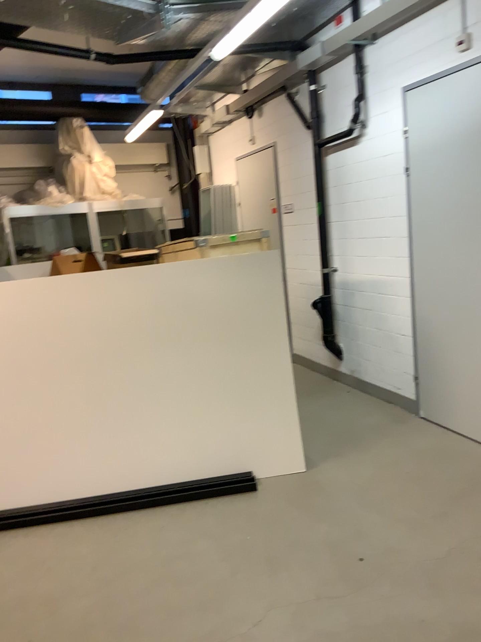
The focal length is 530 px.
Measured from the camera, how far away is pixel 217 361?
331 cm

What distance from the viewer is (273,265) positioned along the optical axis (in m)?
3.28

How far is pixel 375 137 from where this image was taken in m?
3.99

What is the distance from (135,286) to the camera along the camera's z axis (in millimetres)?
3244

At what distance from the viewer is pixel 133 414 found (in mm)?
3291

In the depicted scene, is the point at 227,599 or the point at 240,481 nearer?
the point at 227,599

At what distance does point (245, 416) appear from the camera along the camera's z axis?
3.33 meters

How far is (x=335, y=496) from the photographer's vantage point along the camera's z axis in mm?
2980

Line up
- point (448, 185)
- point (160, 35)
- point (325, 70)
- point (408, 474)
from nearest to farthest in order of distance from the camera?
point (408, 474) → point (448, 185) → point (160, 35) → point (325, 70)

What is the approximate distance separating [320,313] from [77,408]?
2.35 metres

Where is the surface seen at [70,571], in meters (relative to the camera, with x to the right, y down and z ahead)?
(-0.81, 1.24, 2.56)

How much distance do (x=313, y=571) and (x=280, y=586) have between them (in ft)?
0.56

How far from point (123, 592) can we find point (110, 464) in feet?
3.19

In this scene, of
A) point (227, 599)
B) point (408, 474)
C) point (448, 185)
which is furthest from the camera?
point (448, 185)

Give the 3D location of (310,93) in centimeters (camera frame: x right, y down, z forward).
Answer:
(62, -192, 463)

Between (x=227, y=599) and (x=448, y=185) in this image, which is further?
(x=448, y=185)

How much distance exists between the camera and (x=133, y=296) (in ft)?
10.7

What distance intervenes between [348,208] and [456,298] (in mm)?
1349

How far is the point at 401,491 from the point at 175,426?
137cm

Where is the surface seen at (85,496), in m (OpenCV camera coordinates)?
(-0.92, 1.09, 3.18)

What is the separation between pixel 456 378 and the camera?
3.58 metres

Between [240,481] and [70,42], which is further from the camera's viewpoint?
[70,42]

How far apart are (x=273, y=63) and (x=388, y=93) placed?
1463 mm
